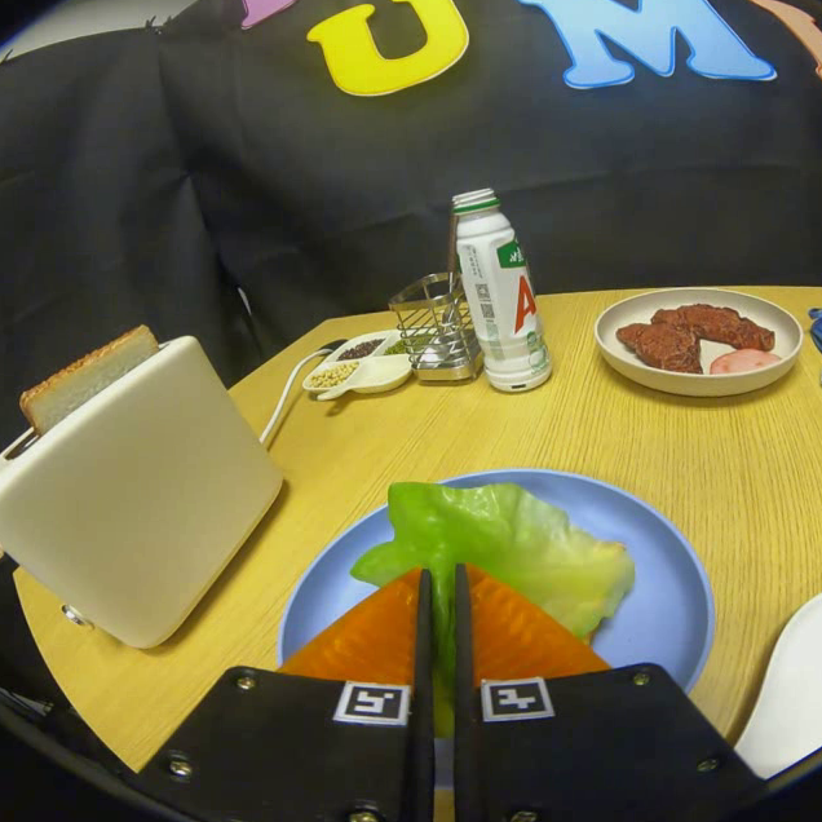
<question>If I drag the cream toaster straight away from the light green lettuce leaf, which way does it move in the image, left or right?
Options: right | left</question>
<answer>left</answer>
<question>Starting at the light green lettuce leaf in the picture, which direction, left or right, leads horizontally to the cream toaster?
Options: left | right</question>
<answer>left</answer>
